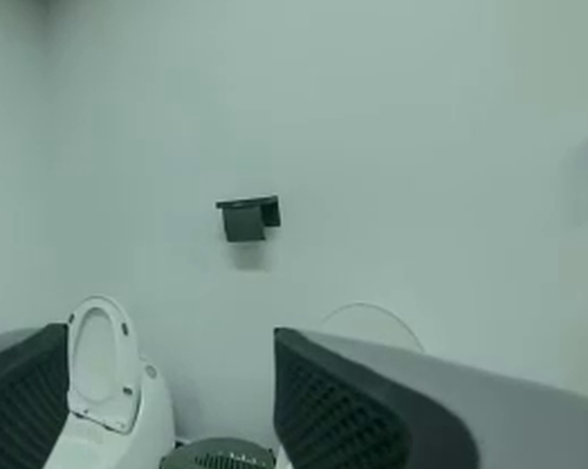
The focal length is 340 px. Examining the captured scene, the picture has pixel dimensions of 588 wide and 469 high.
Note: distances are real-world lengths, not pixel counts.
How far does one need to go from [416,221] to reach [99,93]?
1.38 meters

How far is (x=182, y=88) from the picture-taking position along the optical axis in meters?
1.16

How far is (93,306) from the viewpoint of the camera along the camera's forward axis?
1.00 metres

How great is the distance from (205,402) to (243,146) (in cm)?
100.2

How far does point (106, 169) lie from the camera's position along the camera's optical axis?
131.1 cm

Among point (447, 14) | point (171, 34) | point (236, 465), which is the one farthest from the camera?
point (171, 34)

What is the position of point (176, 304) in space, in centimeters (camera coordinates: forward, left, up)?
(128.7, 44.2, -28.6)

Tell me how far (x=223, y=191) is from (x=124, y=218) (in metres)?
0.49

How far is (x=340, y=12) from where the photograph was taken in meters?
0.98

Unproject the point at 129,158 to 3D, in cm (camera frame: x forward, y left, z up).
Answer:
(126.9, 67.4, 30.8)

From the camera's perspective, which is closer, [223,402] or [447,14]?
[447,14]

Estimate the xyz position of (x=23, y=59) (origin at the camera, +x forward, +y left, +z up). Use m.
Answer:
(1.205, 1.351, 0.887)

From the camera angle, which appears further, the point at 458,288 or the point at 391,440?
the point at 458,288

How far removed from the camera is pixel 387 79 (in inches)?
38.90

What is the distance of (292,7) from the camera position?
1018 mm

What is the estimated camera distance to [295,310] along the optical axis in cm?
115.9

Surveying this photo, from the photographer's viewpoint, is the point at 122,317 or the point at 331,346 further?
the point at 122,317

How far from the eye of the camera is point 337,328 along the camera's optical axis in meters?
0.84

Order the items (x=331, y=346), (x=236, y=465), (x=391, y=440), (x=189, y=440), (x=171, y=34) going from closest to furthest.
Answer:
(x=391, y=440)
(x=331, y=346)
(x=236, y=465)
(x=171, y=34)
(x=189, y=440)

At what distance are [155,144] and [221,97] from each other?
33.4 centimetres

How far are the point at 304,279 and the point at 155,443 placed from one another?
0.70 meters

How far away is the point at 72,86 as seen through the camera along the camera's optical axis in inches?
51.92

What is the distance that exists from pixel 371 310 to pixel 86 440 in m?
1.00
